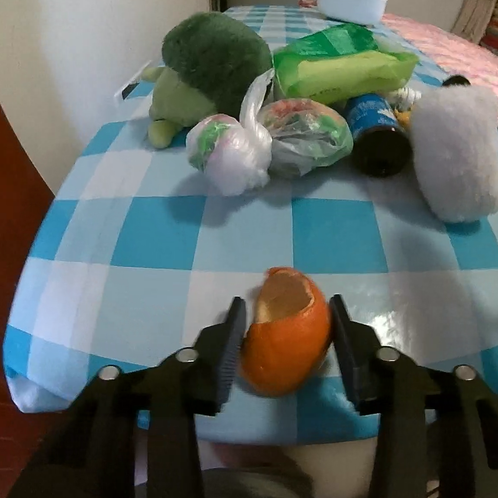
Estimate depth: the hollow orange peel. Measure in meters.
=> 0.096 m.
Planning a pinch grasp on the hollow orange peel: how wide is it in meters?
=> 0.033 m.
